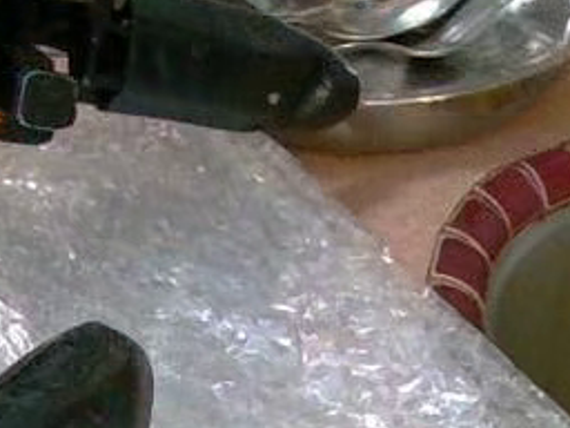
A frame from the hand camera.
Given 19 centimetres, is pixel x=83, y=420 nearer the camera than that? Answer yes or no. Answer: yes
Out of pixel x=450, y=166 and pixel x=7, y=335, which one is the farther away? Answer: pixel x=450, y=166
In the actual world, pixel x=551, y=288 is how far from pixel x=248, y=23? Answer: 13.0 centimetres
What's nearer the camera in this picture, pixel x=248, y=23 or pixel x=551, y=288? Answer: pixel x=248, y=23
Depth estimate for pixel x=544, y=108, please. Answer: 29.9 centimetres
Distance of pixel x=283, y=59 from camera < 18 centimetres? Answer yes or no. Answer: no
